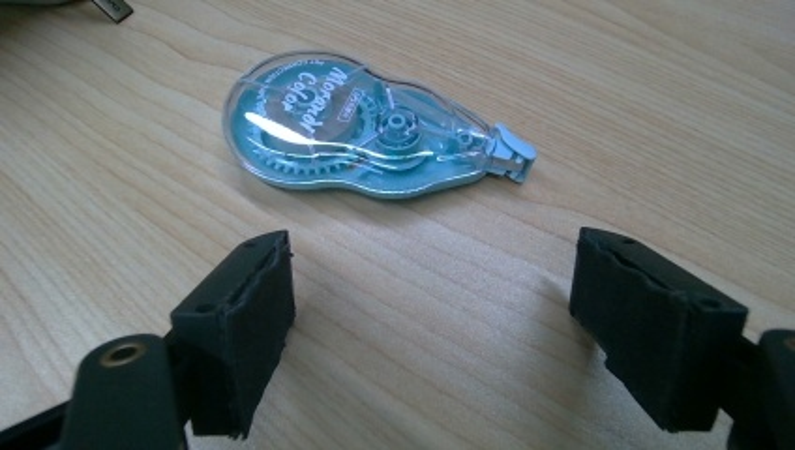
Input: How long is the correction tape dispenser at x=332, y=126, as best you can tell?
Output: 9.1 cm
